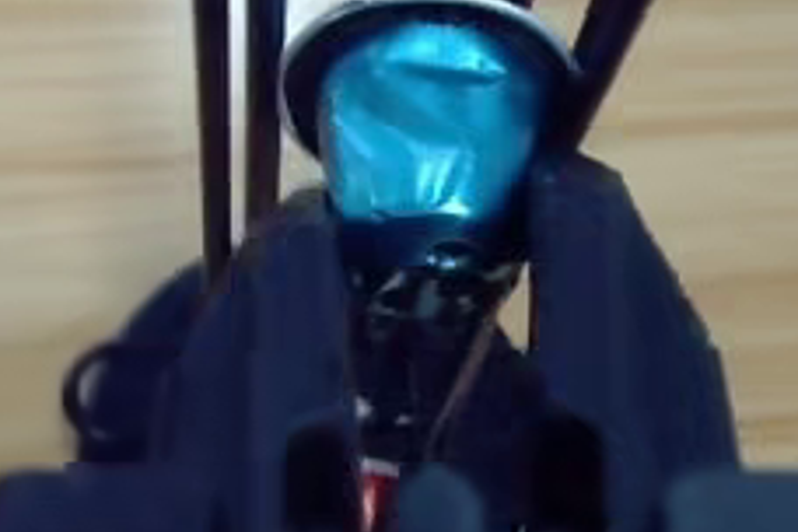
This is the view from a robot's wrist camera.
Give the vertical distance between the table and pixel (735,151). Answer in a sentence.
Its height is 0.000 meters.
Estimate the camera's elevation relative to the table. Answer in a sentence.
The camera is at 0.243 meters.
